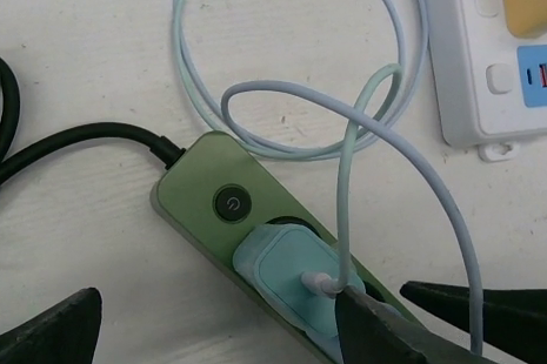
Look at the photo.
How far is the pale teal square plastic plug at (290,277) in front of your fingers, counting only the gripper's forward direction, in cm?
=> 1.2 centimetres
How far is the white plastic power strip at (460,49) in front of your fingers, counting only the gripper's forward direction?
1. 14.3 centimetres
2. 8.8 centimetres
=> 1
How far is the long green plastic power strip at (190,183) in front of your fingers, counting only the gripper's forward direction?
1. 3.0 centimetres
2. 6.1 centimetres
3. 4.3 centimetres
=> 2
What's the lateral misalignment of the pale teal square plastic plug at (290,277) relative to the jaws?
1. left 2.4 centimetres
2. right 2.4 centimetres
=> 2
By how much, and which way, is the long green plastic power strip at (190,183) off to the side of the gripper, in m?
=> Left 0.014 metres
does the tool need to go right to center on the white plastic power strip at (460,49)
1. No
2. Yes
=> 2
